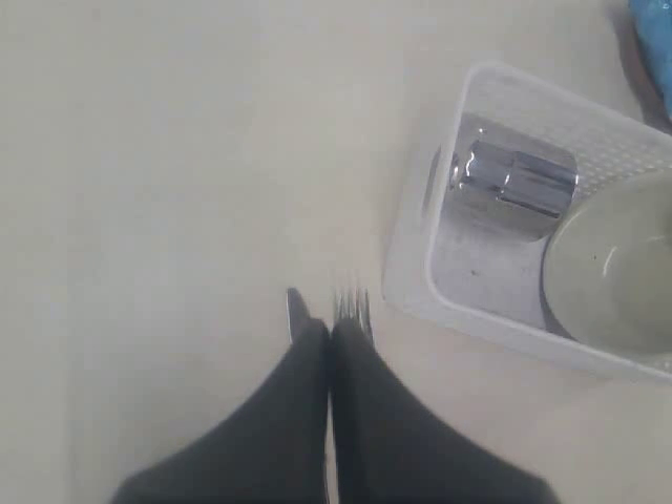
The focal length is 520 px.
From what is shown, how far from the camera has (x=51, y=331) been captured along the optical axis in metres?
0.291

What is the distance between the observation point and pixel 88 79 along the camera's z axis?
0.334 m

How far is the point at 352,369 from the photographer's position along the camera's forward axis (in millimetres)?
89

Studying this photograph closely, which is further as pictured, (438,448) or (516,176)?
(516,176)

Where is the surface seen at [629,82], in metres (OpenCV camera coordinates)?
(0.261, -0.129, 0.462)

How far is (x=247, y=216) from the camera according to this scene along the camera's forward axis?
0.338 meters

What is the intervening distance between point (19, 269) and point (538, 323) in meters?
0.338

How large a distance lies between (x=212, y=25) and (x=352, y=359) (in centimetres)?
33.4

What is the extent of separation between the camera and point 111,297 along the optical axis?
0.304 metres

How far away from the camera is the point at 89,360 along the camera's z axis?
0.960ft

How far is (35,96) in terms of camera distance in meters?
0.322

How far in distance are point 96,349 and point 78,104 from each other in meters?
0.152

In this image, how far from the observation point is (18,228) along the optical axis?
0.300m

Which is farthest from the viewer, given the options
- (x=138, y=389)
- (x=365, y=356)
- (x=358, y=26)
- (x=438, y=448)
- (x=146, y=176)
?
(x=358, y=26)

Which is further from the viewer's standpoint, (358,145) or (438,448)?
(358,145)

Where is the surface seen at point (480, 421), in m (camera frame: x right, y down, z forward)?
(0.097, 0.128, 0.346)

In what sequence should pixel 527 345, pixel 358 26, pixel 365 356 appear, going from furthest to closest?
pixel 358 26 > pixel 527 345 > pixel 365 356

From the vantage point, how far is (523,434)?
35.2cm

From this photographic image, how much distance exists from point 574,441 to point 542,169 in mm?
190

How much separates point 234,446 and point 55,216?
0.288 metres

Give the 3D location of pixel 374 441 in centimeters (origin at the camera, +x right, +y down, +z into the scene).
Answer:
(0.5, 2.7, 6.5)

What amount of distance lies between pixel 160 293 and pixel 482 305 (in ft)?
0.715

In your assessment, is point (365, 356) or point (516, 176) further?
point (516, 176)
